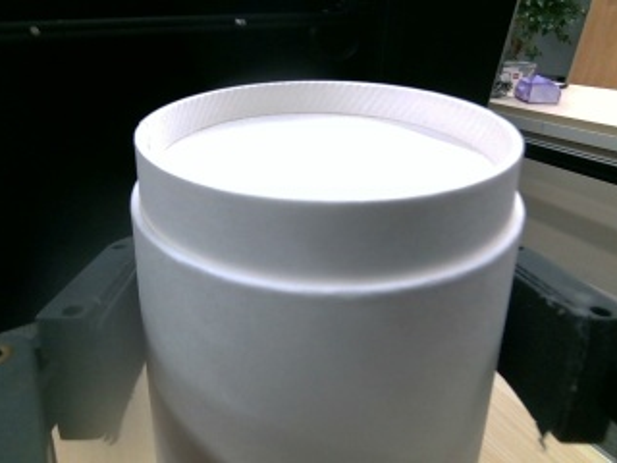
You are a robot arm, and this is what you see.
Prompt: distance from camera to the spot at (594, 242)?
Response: Around 1.38 metres.

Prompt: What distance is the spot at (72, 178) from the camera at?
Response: Around 1.12 metres.

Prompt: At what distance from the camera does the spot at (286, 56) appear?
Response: Around 1.30 metres.

